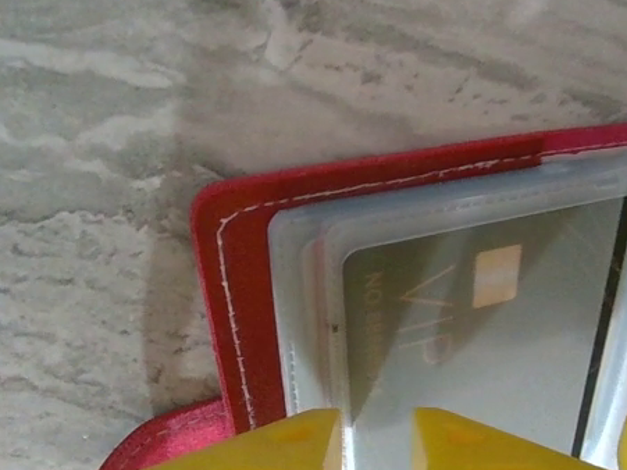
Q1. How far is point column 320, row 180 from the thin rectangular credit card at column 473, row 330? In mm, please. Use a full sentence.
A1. Between point column 320, row 180 and the thin rectangular credit card at column 473, row 330, the distance is 40 mm.

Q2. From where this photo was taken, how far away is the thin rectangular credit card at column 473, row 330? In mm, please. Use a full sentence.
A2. The z-distance from the camera to the thin rectangular credit card at column 473, row 330 is 96 mm.

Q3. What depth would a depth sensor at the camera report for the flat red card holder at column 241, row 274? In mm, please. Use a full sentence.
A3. In this image, the depth of the flat red card holder at column 241, row 274 is roughly 84 mm.

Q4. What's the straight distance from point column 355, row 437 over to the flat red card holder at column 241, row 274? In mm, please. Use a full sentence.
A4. The Euclidean distance from point column 355, row 437 to the flat red card holder at column 241, row 274 measures 39 mm.

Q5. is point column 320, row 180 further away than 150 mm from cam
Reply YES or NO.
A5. NO

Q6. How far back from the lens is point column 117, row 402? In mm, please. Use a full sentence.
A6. In camera coordinates, point column 117, row 402 has a depth of 94 mm.

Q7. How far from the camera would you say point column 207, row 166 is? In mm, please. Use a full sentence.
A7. As far as I can tell, point column 207, row 166 is 79 mm from the camera.

